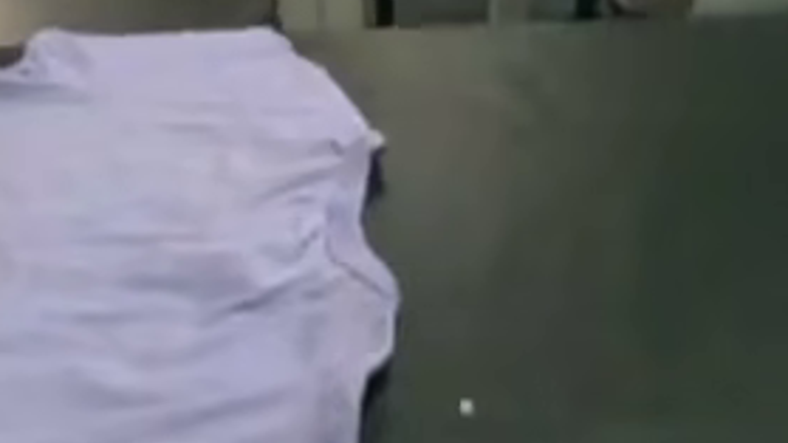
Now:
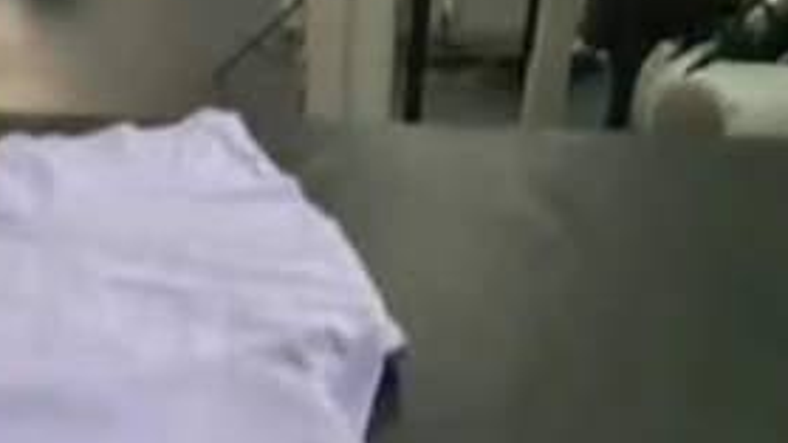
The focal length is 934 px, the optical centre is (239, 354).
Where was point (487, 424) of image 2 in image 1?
[463, 292]
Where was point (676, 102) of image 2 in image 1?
out of view
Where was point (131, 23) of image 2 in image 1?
out of view
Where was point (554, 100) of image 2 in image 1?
out of view
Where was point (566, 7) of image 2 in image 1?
out of view
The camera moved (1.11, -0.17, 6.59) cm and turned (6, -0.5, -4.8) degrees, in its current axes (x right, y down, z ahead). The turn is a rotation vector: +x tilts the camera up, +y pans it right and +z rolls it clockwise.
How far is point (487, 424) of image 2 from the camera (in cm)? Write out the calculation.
Same point in image 1: (463, 292)
Lens distortion: small
Corrected for the turn = (463, 292) rotated by (-6, 0.5, 4.8) degrees = (472, 409)
Disparity in x = 472 - 487 = -15 px
Pixels from centre = 472 - 239 = 233 px
Depth = (focal length * move right - pixels from centre * move ahead) / disparity = (934 * 1.11 - 233 * 6.59) / (-15) = (1036.74 - 1535.47) / (-15) = -498.73 / (-15) = 33.2 cm
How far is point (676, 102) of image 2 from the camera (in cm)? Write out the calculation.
Same point in image 1: out of view, so can't triangulate
Depth: about 240.1 cm
